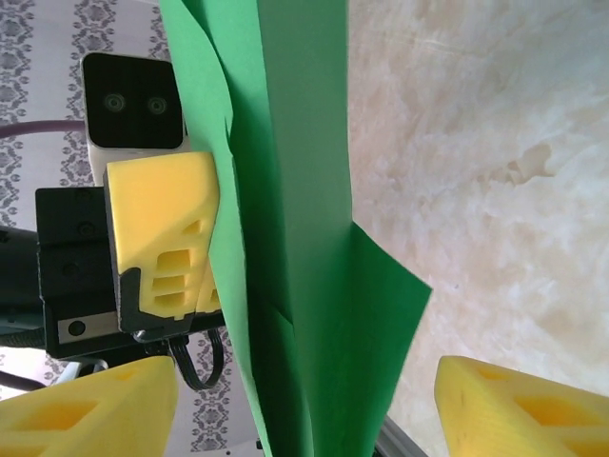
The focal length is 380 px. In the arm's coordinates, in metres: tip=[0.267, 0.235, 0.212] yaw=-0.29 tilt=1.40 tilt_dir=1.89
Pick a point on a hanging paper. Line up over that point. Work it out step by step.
Hanging paper: at (304, 238)
Spot straight below the gripper: (307, 374)
Gap right in the image ~ 0.021 m
Gap up in the image ~ 0.026 m
Image right, in the arm's axes = (cos(yaw), sin(yaw)) = (cos(-0.29), sin(-0.29)) = (0.958, -0.286)
Image up, in the arm's axes = (-sin(yaw), cos(yaw)) = (0.286, 0.958)
Move = gap right * image right + gap up * image up = 0.021 * (0.958, -0.286) + 0.026 * (0.286, 0.958) = (0.028, 0.019) m
Goal = tip + move = (0.267, 0.235) + (0.028, 0.019) = (0.295, 0.254) m
Distance to move = sqrt(0.028**2 + 0.019**2) = 0.034 m
Lined up before the move (within 0.02 m)? 0.034 >= 0.02, so no
